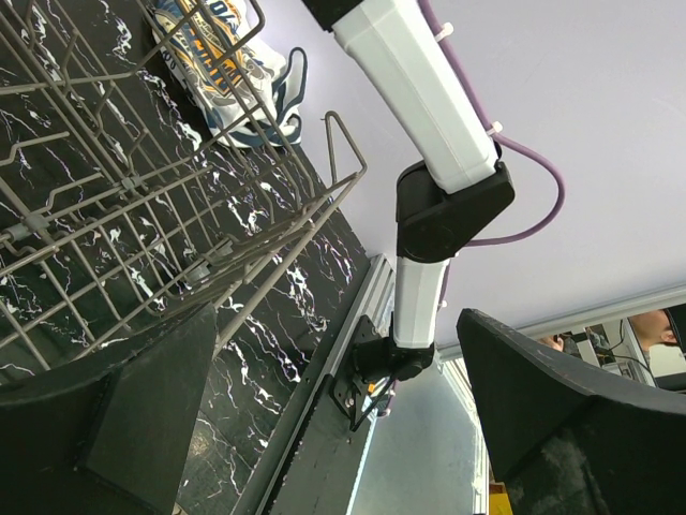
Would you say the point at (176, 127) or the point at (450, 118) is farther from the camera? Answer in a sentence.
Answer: Comparing the point at (176, 127) with the point at (450, 118), the object at greater depth is the point at (176, 127).
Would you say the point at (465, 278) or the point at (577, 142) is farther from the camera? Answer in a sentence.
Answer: Comparing the point at (465, 278) with the point at (577, 142), the object at greater depth is the point at (465, 278).
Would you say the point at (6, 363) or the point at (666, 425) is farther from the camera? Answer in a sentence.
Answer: Comparing the point at (6, 363) with the point at (666, 425), the object at greater depth is the point at (6, 363).
